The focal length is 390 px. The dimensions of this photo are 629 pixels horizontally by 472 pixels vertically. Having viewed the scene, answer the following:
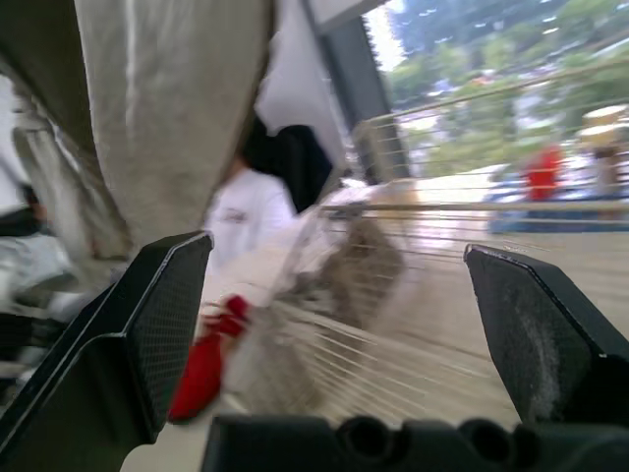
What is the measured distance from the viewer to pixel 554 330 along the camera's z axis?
67 mm

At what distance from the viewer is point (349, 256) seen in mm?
424

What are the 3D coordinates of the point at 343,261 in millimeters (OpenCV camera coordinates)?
(29, 28, 416)

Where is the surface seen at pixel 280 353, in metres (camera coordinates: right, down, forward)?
(-0.033, 0.107, 0.342)

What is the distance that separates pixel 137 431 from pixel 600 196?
0.418m

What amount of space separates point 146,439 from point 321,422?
0.038m

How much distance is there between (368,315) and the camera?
42.5 cm

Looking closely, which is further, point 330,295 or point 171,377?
point 330,295

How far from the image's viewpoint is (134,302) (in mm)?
64

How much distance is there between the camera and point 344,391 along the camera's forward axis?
13.67 inches

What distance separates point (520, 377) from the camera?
7.6 centimetres

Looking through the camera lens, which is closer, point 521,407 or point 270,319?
point 521,407

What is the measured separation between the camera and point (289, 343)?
0.349 metres

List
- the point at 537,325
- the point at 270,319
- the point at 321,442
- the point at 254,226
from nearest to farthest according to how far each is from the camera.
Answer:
the point at 321,442 < the point at 537,325 < the point at 270,319 < the point at 254,226

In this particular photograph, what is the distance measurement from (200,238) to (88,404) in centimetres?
4.6

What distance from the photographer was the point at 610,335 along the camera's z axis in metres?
0.062

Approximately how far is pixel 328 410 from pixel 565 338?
307mm

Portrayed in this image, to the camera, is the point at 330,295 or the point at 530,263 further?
the point at 330,295

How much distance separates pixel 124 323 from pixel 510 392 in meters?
0.078

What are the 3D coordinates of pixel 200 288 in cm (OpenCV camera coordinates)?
(-3.0, 1.4, 9.7)

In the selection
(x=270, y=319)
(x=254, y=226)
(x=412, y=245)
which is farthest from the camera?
(x=254, y=226)

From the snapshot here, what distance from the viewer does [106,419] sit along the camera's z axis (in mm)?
61
